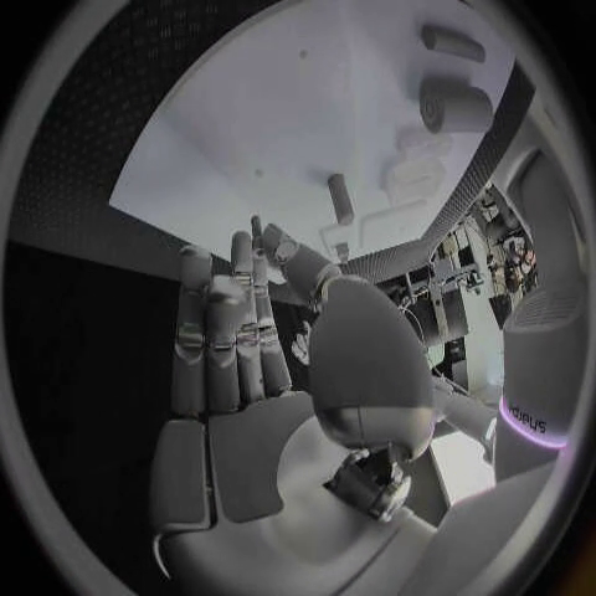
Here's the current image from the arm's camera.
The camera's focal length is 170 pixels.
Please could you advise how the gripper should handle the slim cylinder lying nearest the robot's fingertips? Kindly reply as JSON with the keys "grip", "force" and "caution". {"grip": "pinch it across its sides between thumb and fingers", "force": "gentle", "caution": "it may roll if nudged"}
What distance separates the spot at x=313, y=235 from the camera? 24.2cm
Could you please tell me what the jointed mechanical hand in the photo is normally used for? It is normally used for grasping and manipulating objects.
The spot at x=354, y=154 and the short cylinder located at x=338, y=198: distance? 3.6cm
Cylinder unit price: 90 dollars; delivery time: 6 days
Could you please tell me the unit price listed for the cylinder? The listed unit price is 90 dollars.
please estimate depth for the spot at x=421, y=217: 23.5cm
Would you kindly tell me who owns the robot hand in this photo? Can't tell from the photo.
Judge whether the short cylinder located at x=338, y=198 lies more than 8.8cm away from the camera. yes
